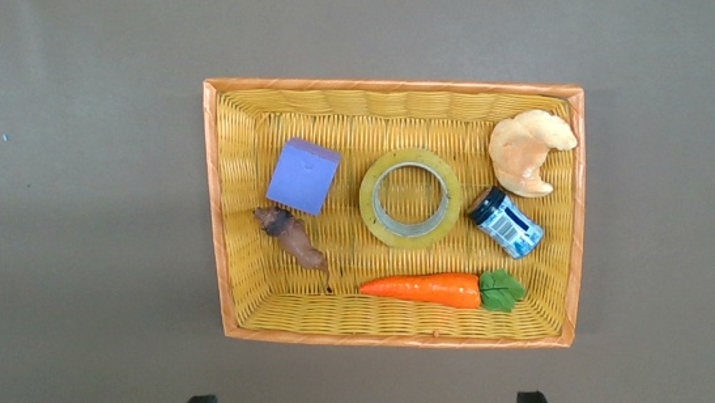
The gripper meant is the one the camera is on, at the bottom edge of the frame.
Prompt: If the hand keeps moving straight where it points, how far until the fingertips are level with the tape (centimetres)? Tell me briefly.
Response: 39.8 cm ahead.

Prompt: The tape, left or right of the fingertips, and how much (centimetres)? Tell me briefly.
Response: Roughly 0.9 cm to the right.

